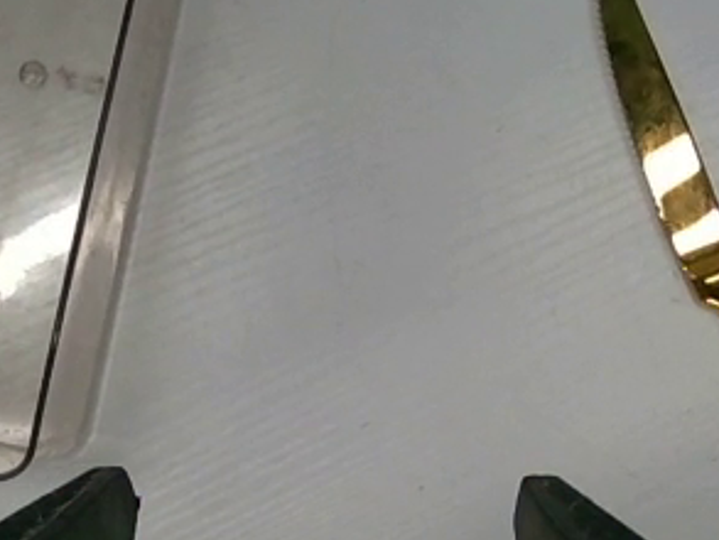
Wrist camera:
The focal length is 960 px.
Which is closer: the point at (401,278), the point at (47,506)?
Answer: the point at (47,506)
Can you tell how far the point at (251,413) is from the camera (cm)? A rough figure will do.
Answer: around 29 cm
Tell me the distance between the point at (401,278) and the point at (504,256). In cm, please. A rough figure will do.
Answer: around 3 cm
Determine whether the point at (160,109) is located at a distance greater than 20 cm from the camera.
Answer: yes
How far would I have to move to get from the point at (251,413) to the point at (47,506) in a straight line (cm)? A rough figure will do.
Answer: around 17 cm
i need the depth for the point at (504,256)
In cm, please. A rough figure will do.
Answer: around 30 cm
